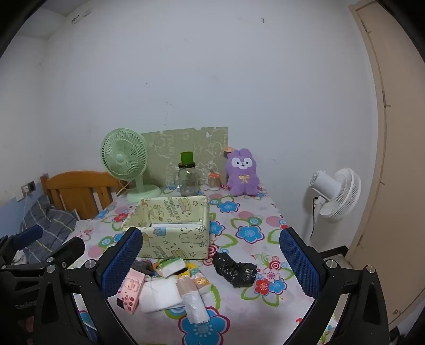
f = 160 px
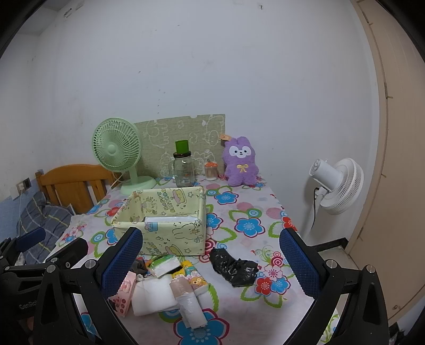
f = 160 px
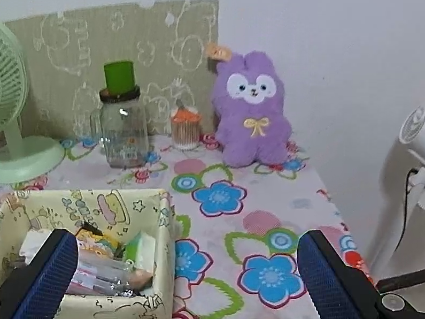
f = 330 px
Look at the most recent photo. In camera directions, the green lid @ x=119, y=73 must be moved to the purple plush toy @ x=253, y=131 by 22.6 centimeters to the right, 9.5 centimeters down and 2.9 centimeters forward.
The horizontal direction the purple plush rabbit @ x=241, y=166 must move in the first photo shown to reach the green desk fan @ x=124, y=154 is left.
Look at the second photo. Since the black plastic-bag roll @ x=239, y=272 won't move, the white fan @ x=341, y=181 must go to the left in the image to meet it.
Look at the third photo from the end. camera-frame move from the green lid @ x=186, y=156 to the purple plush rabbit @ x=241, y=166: 22.8 centimeters to the right, 3.5 centimeters down and 3.4 centimeters forward
